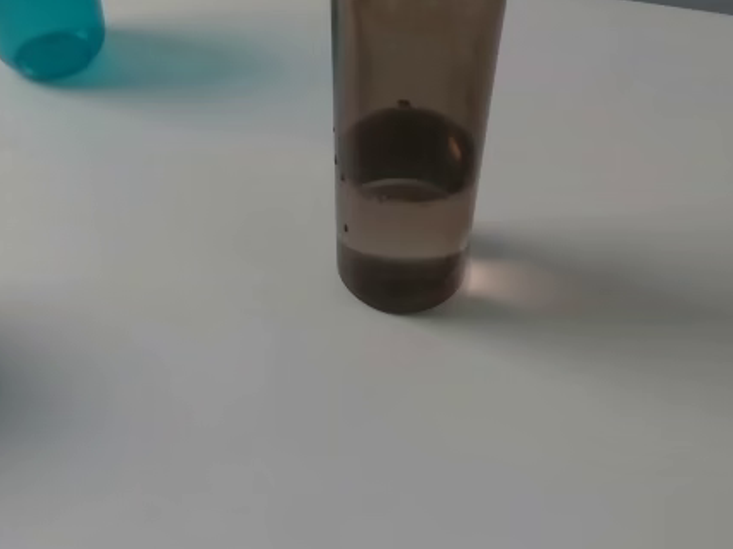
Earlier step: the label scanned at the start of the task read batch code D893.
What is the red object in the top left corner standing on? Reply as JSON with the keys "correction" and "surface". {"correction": "The object in the top left corner is teal, not red.", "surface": "a pale, whitish surface"}
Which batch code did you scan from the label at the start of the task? The batch code scanned at the start was D893.
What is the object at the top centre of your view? A see-through tumbler or bottle with liquid inside
Between point 642,259 and the spot located at 414,78, which is nearer the lens? the spot located at 414,78
depth from camera for point 7,208 approx. 511 millimetres
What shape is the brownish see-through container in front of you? It is roughly cylindrical, with a rounded base.
how far is the spot located at 414,78 from point 7,208 in real life approx. 240 millimetres
